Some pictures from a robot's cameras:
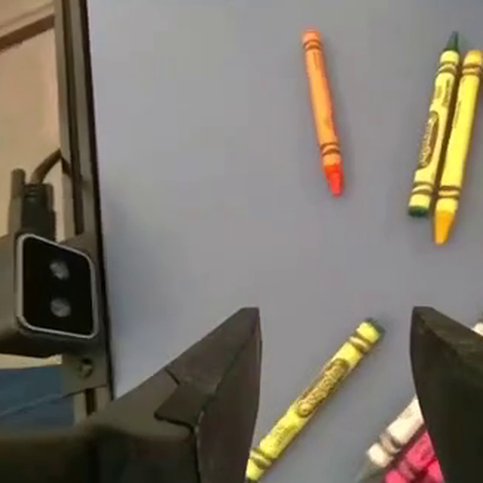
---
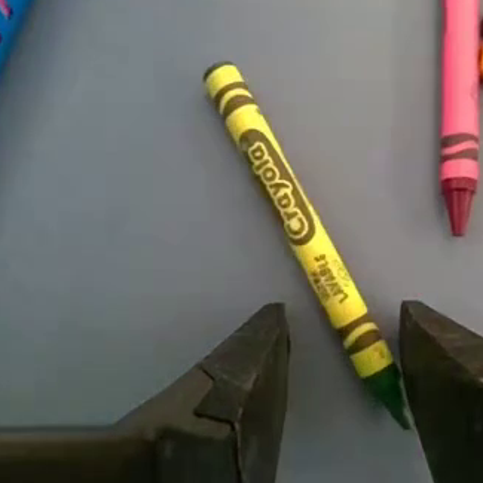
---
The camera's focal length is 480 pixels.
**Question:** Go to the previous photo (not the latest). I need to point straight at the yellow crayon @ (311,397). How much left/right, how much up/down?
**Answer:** Left 0.1 inches, then down 2.6 inches

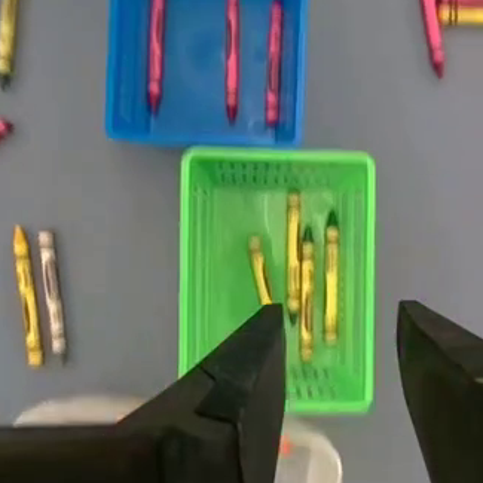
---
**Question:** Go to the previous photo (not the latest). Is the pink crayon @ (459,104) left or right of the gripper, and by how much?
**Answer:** Right 1.1 inches

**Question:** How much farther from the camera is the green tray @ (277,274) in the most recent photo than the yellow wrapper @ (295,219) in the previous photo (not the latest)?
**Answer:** 8.9 inches

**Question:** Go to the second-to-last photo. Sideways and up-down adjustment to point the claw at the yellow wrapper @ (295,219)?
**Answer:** Left 0.4 inches, then up 1.0 inches

